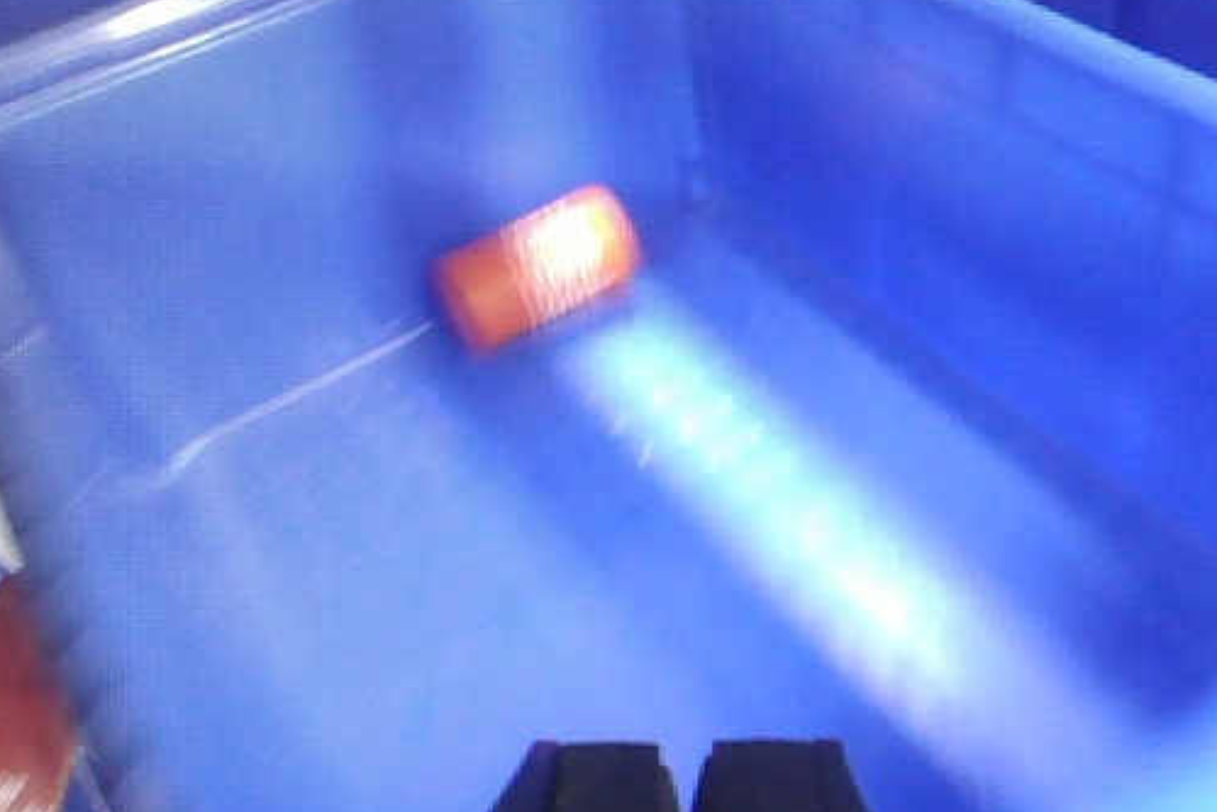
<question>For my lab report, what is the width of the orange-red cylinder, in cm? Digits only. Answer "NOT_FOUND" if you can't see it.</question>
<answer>5</answer>
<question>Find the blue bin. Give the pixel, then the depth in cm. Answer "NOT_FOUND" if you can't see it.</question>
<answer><935, 315>, 49 cm</answer>
